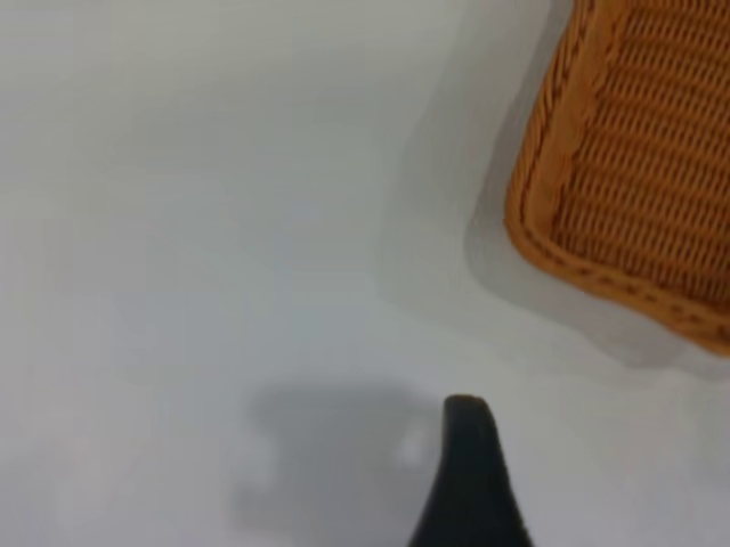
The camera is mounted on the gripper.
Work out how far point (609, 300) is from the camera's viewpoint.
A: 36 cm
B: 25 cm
A
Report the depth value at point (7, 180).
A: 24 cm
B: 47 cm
B
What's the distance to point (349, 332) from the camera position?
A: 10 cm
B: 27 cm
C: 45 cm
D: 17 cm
C
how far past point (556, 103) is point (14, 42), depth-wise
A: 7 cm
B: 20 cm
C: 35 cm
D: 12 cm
D
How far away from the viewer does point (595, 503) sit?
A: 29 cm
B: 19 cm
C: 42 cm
C
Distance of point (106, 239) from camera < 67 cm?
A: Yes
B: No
A
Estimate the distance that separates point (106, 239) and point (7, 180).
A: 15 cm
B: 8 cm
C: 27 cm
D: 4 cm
B
